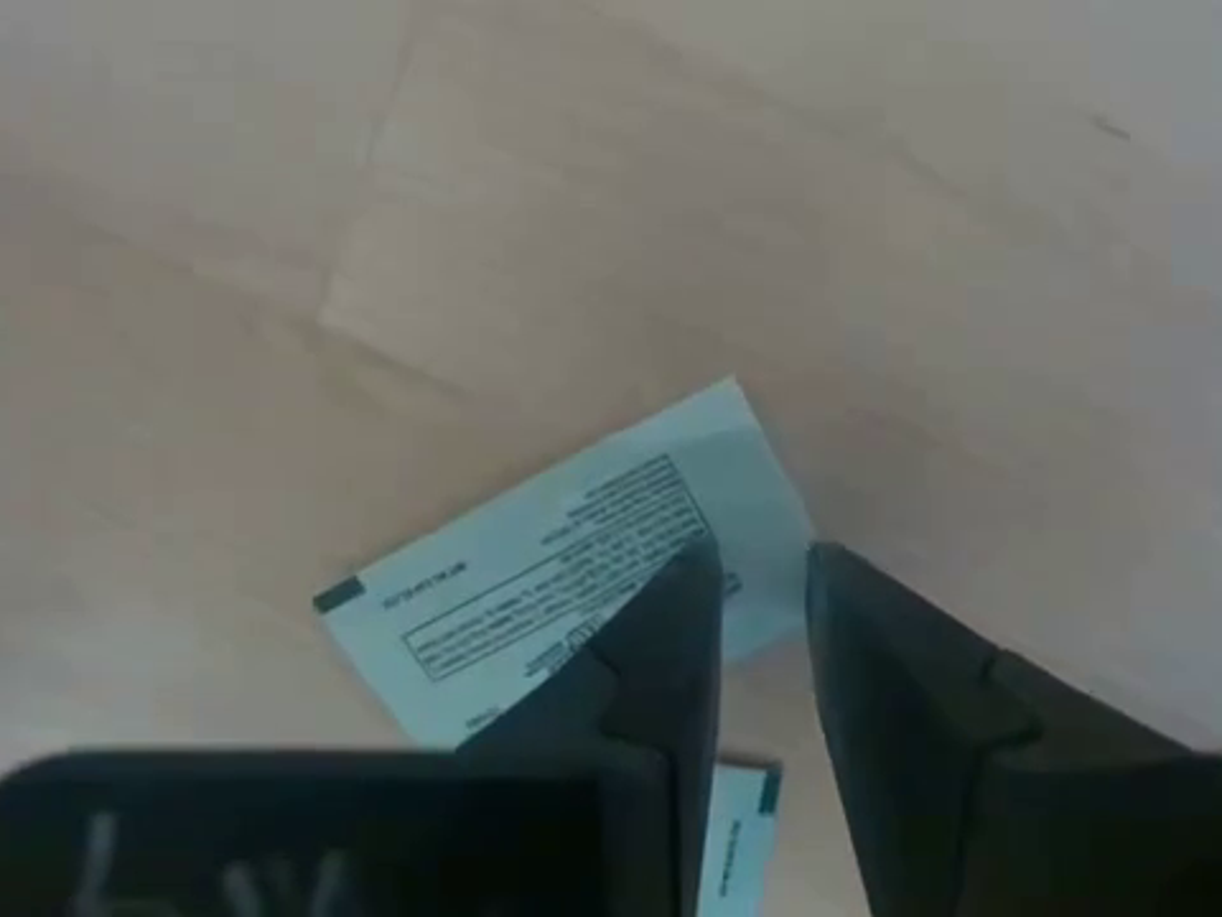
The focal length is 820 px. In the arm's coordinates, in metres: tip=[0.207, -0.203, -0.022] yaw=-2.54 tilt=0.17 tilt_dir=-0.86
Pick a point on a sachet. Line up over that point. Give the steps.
Sachet: pixel (563, 589)
Spot straight below the gripper: (756, 590)
Error right in the image ≈ -0.024 m
Error up in the image ≈ 0.003 m
Image right, in the arm's axes = (cos(yaw), sin(yaw)) = (cos(-2.54), sin(-2.54)) = (-0.824, -0.566)
Image up, in the arm's axes = (-sin(yaw), cos(yaw)) = (0.566, -0.824)
Move = error right × image right + error up × image up = -0.024 × (-0.824, -0.566) + 0.003 × (0.566, -0.824) = (0.021, 0.011) m
New position = tip + move = (0.207, -0.203) + (0.021, 0.011) = (0.228, -0.192) m
Length of the move = √(0.021² + 0.011²) = 0.024 m
Lined up before moving (within 0.02 m)? 0.024 ≥ 0.02, so no
